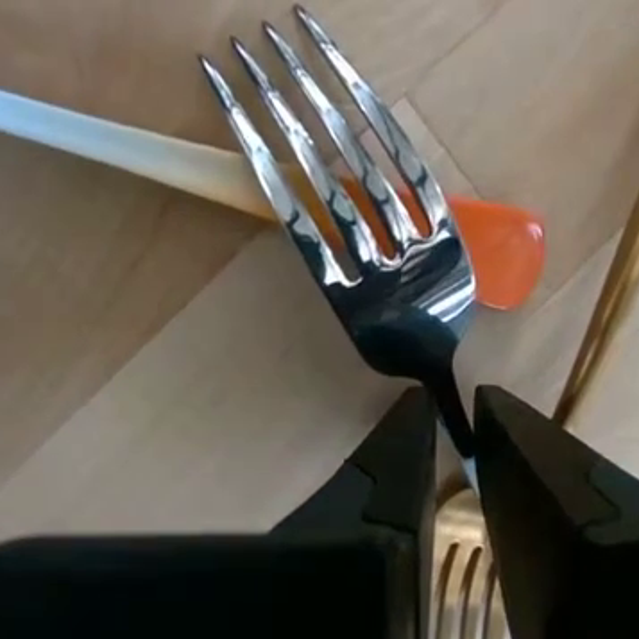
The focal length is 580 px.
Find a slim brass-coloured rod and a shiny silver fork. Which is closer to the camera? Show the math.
Slim brass-coloured rod: pixel (627, 267), depth ≈ 11.0 cm
Shiny silver fork: pixel (400, 298), depth ≈ 8.6 cm
Compare the depths: 8.6 < 11.0
Answer: shiny silver fork
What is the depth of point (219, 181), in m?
0.080
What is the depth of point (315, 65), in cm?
8.3
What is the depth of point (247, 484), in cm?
10.2
